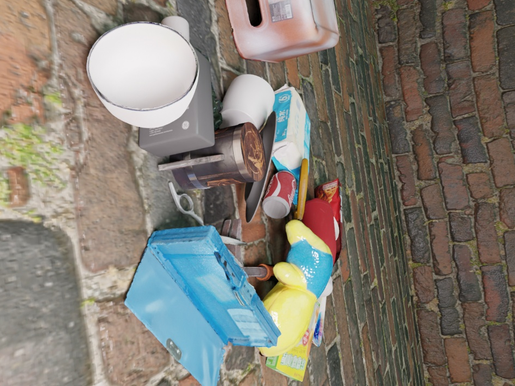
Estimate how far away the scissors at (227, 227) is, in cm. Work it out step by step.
Edges: (170, 181), (243, 245)
Physical span across the line of sight ~ 13.6 cm
Span in pixels = sqrt((243 - 170)**2 + (245 - 181)**2) = 97 px
Focal length ~ 500 px
Depth = focal length * physical span / span in pixels = 500 * 13.6 / 97 = 70.1 cm
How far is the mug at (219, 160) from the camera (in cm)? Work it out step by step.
Edges: (158, 165), (264, 151)
Physical span across the line of sight ~ 14.3 cm
Span in pixels = sqrt((264 - 158)**2 + (165 - 151)**2) = 107 px
Depth = focal length * physical span / span in pixels = 500 * 14.3 / 107 = 66.8 cm
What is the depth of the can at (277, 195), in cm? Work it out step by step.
Edges: (289, 172), (271, 217)
Physical span across the line of sight ~ 9.5 cm
Span in pixels = sqrt((289 - 271)**2 + (217 - 172)**2) = 48 px
Depth = focal length * physical span / span in pixels = 500 * 9.5 / 48 = 99.0 cm
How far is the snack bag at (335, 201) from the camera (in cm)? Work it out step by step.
Edges: (332, 180), (336, 260)
Physical span across the line of sight ~ 19.7 cm
Span in pixels = sqrt((336 - 332)**2 + (260 - 180)**2) = 80 px
Depth = focal length * physical span / span in pixels = 500 * 19.7 / 80 = 123.1 cm
